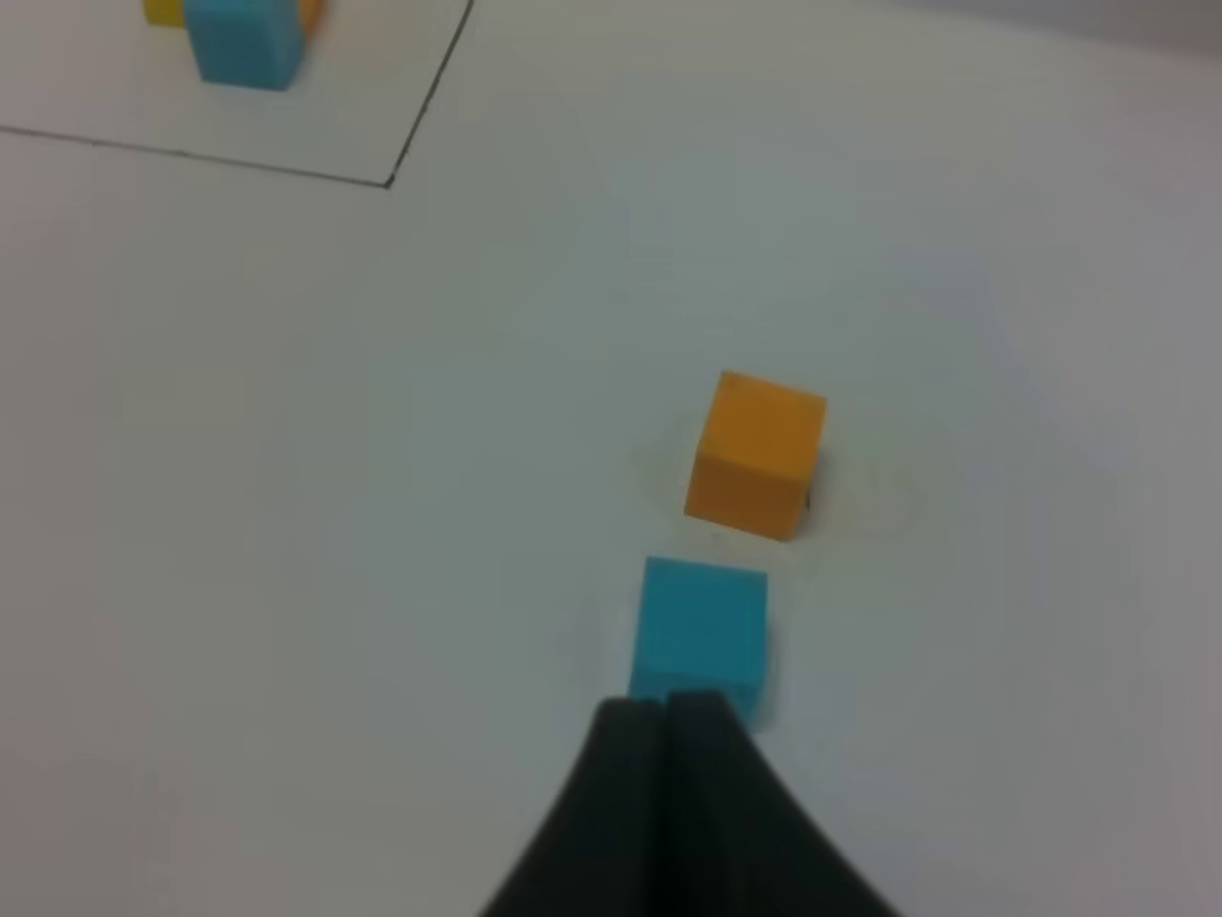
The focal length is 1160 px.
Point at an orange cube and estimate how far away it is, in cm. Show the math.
Position in the image: (757, 449)
Edges: (737, 528), (776, 385)
Span in the image = √((776 - 737)² + (528 - 385)²) = 148 px
True span ≈ 5.4 cm
Depth = focal length × true span / span in the image = 1160 × 5.4 / 148 = 42.3 cm
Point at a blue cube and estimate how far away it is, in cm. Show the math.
Position in the image: (701, 629)
Edges: (638, 630), (765, 648)
Span in the image = √((765 - 638)² + (648 - 630)²) = 128 px
True span ≈ 3.9 cm
Depth = focal length × true span / span in the image = 1160 × 3.9 / 128 = 35.3 cm
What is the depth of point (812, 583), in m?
0.416
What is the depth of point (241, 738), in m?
0.363
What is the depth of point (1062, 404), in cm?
47.7
